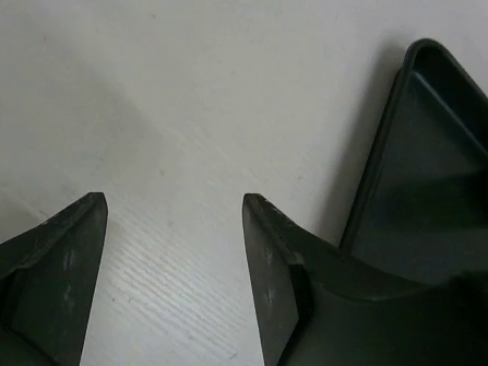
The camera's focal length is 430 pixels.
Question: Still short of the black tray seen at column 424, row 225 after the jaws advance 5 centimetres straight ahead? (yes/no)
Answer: Yes.

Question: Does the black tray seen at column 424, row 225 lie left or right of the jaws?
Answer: right

